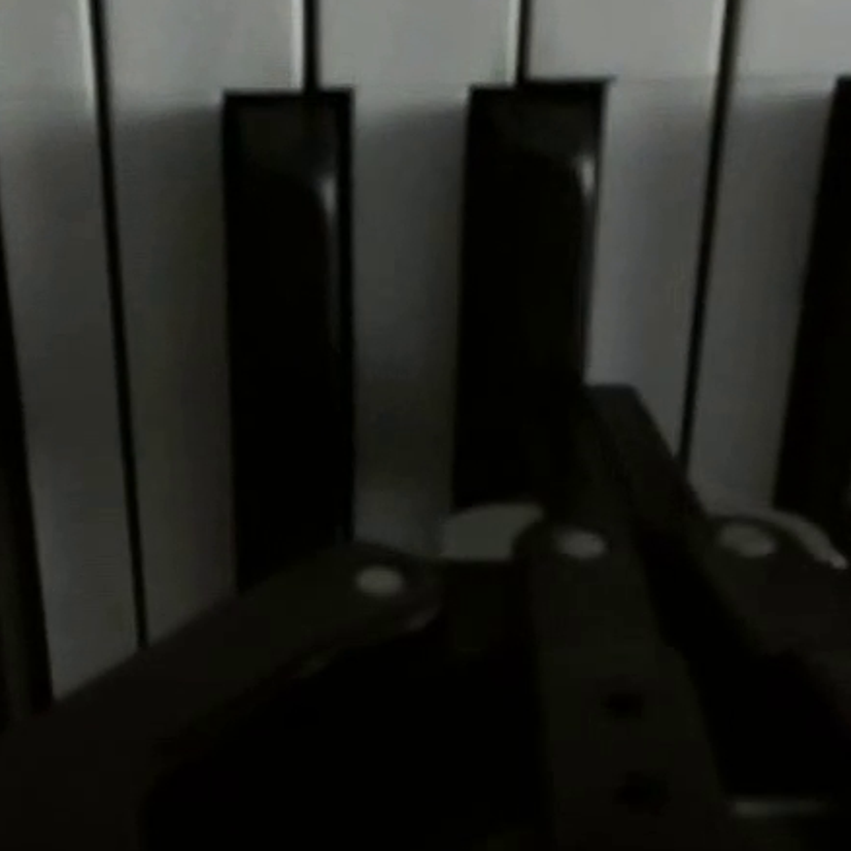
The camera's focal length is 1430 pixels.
For a two-finger grasp, how wide is the black key at (535, 243)? -> approx. 0.6 inches
Could you tell me how long the black key at (535, 243) is in the real world? -> approx. 1.9 inches
Find the distance between the black key at (535, 243) and the camera. -> approx. 6.4 inches
